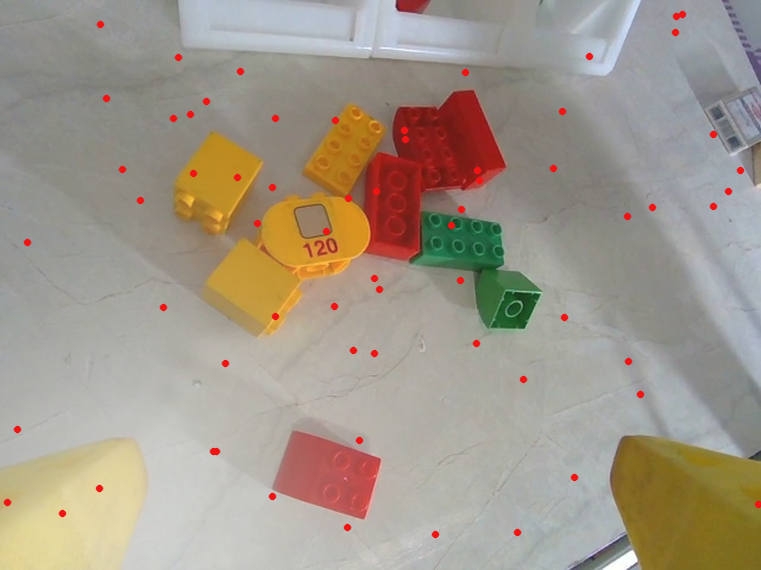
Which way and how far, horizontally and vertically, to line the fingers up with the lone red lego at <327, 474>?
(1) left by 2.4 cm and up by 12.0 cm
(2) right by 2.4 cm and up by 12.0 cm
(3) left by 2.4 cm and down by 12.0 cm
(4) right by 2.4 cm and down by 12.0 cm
3
